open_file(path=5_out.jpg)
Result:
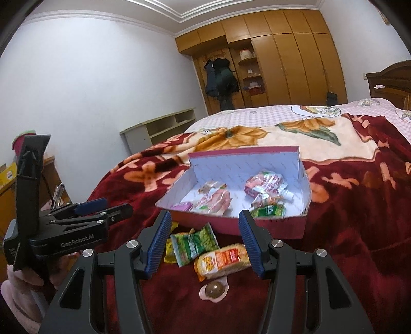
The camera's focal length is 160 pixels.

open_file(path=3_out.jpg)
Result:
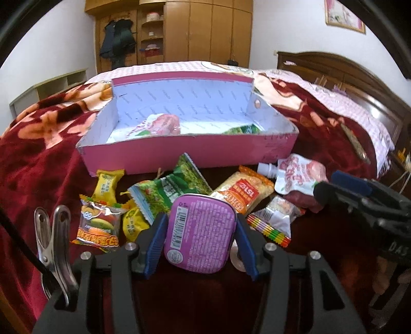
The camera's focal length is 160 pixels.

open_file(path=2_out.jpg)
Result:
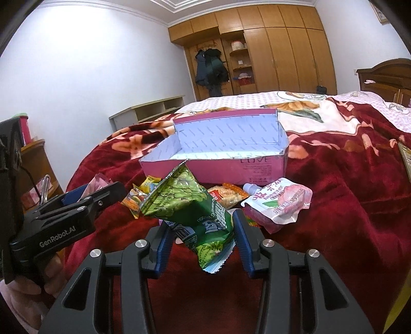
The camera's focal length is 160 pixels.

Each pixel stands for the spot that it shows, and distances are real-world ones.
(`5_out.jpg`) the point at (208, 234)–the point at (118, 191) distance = 13 inches
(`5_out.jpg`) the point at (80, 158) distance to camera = 44 inches
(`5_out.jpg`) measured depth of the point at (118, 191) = 17 inches
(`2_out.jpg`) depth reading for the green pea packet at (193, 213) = 4 inches
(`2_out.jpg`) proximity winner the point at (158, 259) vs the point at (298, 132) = the point at (158, 259)
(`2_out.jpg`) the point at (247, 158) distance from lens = 9 inches
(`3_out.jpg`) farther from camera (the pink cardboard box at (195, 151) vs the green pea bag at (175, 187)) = the pink cardboard box
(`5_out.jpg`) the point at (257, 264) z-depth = 3 inches
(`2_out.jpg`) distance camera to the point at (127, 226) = 9 inches
